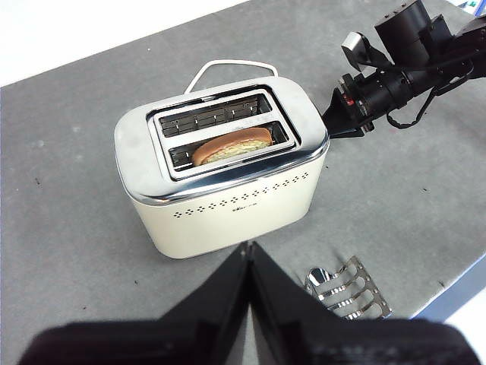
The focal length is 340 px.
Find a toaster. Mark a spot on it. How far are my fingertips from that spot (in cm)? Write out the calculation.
Where the fingertips would meet: pixel (248, 252), depth ≈ 13.3 cm
Toaster: pixel (209, 207), depth ≈ 39.1 cm
Ahead = object depth - fingertip depth = 39.1 - 13.3 = 25.8 cm
Right of the fingertips ≈ -4.4 cm
Down from the fingertips ≈ 0.1 cm
Distance = √(ahead² + right² + down²) = √(25.8² + (-4.4)² + 0.1²) = 26.2 cm
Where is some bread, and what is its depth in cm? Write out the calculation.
Location: (238, 142)
Edge pixels: (192, 155), (270, 133)
Size in the image = √((270 - 192)² + (155 - 133)²) = 81 px
True size ≈ 9.6 cm
Depth = focal length · true size / size in the image = 340 · 9.6 / 81 = 40.3 cm
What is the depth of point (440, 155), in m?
0.617
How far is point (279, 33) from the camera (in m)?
0.806
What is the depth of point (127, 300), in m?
0.478
